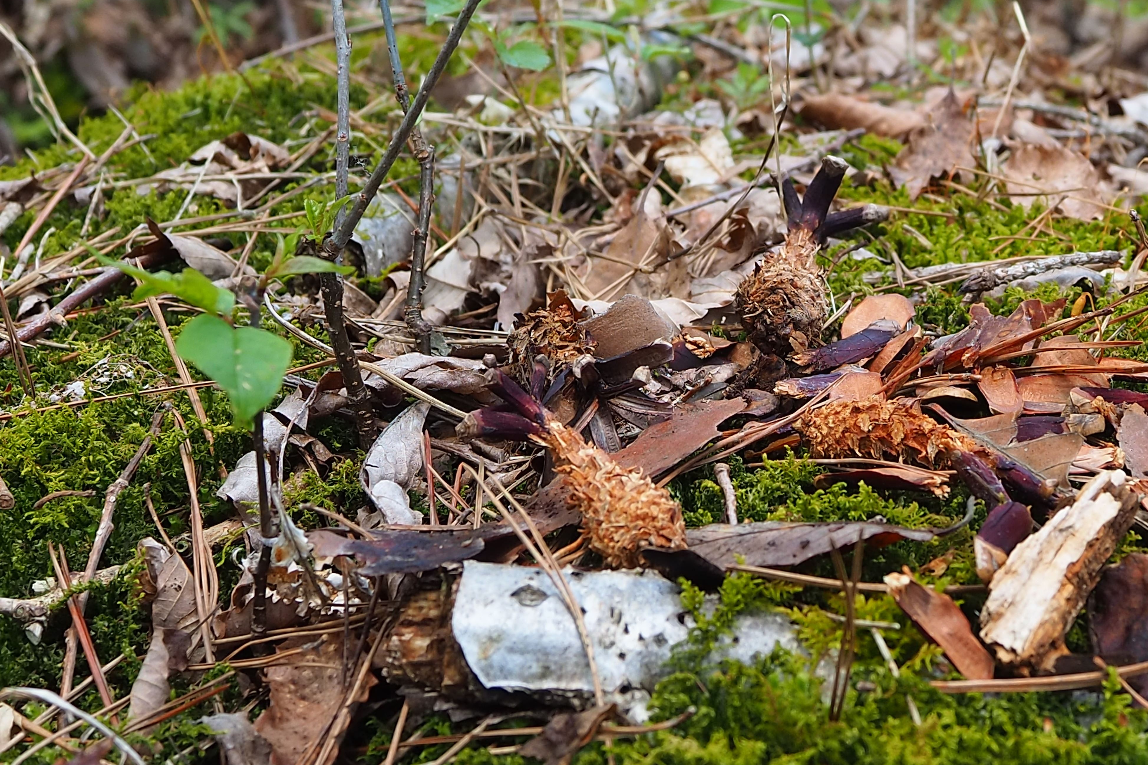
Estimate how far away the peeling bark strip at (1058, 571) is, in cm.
31.1
